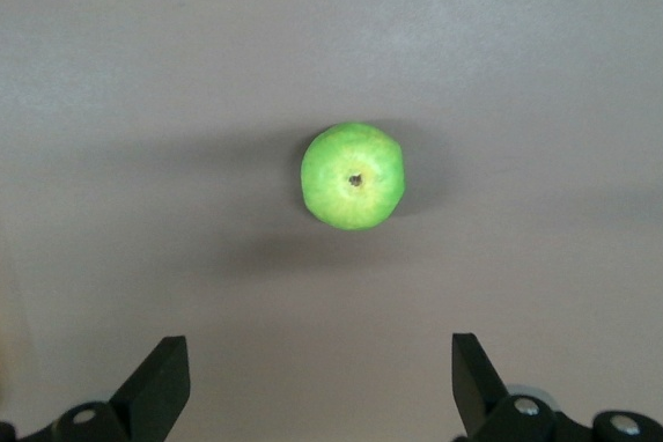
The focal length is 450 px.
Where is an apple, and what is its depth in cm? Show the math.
Pixel: (353, 161)
Endpoints: (352, 122), (352, 229)
Size in pixels = 229 − 122 = 107 px
Actual size ≈ 7.5 cm
Depth = focal length × actual size ÷ size in pixels = 450 × 7.5 ÷ 107 = 31.5 cm
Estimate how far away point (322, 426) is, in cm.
42.0
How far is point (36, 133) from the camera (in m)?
0.369
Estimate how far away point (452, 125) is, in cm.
35.5
